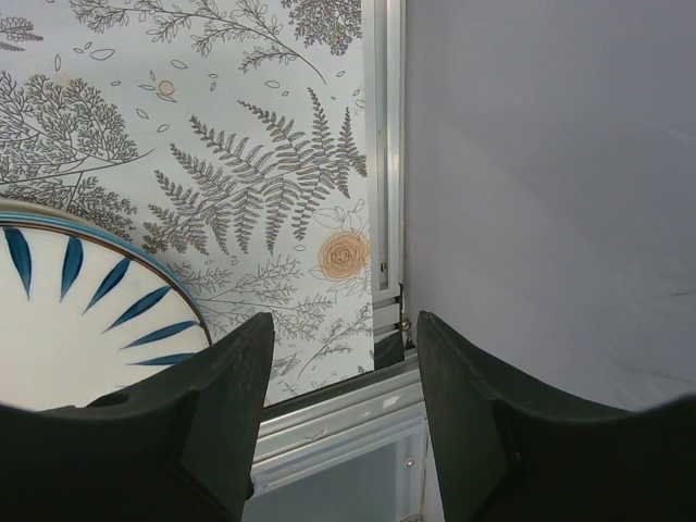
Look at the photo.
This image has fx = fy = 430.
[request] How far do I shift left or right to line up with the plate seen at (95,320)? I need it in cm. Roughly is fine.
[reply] 14 cm to the left.
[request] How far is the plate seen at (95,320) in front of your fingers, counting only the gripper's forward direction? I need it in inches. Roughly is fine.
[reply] About 2 in.
